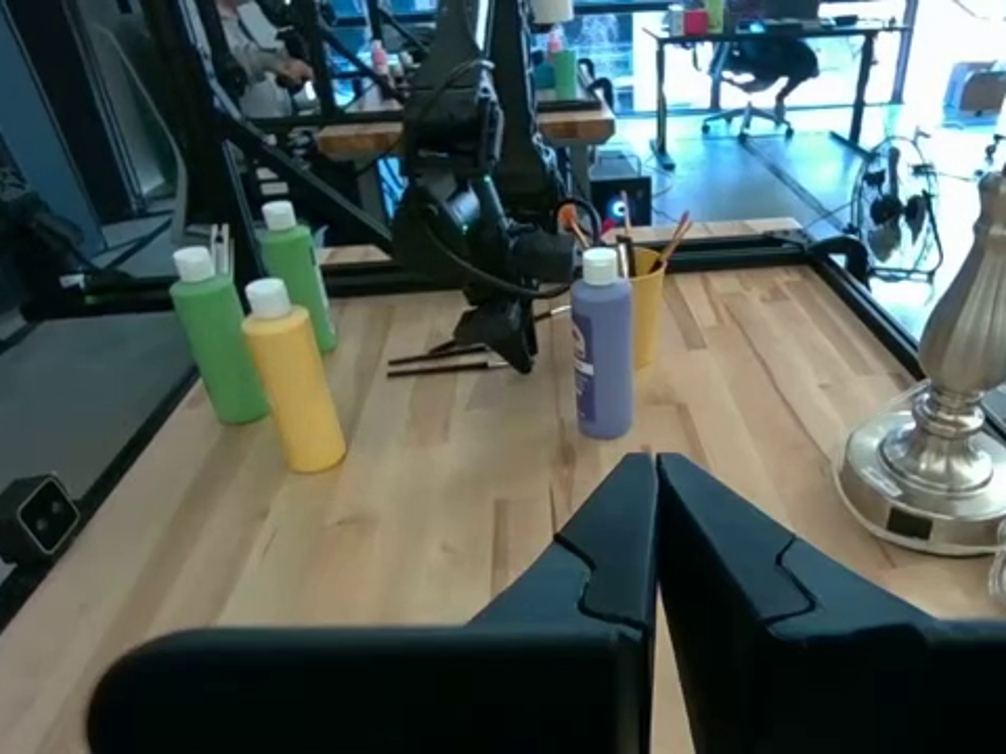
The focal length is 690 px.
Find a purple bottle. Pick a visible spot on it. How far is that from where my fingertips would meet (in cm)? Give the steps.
Where the fingertips would meet: at (667, 492), depth ~ 10.9 cm
Purple bottle: at (602, 306), depth ~ 52.6 cm
Forward = object depth - fingertip depth = 52.6 - 10.9 = 41.7 cm
Right of the fingertips ~ -1.0 cm
Down from the fingertips ~ -7.1 cm
Total distance = sqrt(forward**2 + right**2 + down**2) = sqrt(41.7**2 + (-1.0)**2 + (-7.1)**2) = 42.3 cm
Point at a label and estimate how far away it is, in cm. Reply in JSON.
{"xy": [585, 373], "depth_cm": 56.8}
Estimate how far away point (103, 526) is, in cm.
52.3
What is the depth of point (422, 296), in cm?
86.7
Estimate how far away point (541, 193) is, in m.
0.81
